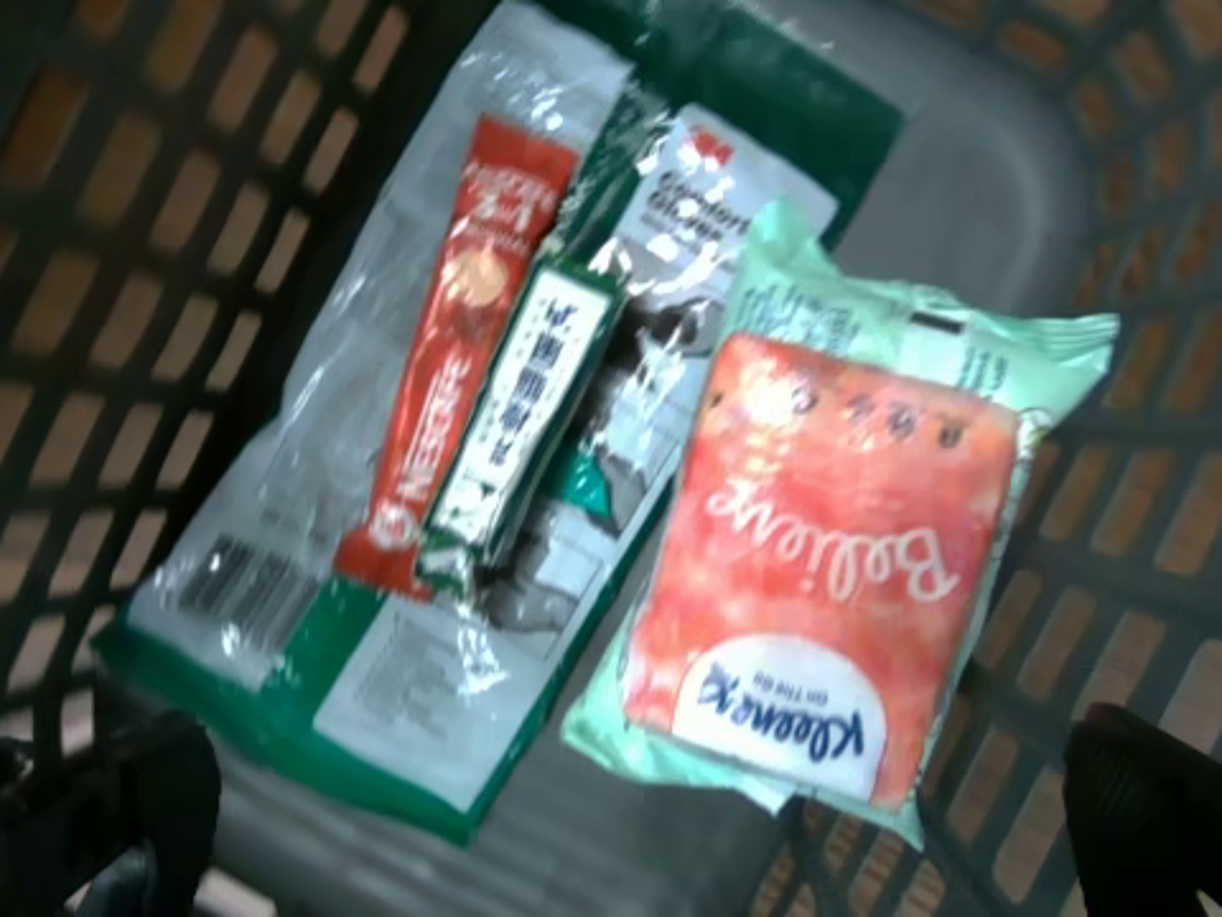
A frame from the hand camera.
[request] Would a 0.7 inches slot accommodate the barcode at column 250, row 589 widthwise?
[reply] nope
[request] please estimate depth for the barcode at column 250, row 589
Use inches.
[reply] 11 inches
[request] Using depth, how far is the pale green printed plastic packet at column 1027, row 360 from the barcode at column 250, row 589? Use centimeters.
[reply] 24 centimeters
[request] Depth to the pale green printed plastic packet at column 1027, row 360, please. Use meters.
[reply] 0.17 meters
